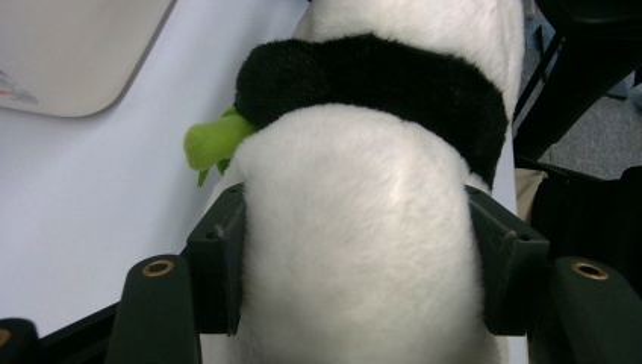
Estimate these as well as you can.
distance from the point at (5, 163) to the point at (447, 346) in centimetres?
28.8
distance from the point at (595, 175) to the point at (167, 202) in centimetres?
131.2
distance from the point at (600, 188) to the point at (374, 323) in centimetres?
42.9
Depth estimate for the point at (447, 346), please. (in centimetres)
7.3
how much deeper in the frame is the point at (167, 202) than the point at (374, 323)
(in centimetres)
14.5
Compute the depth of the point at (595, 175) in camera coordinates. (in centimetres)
106.5
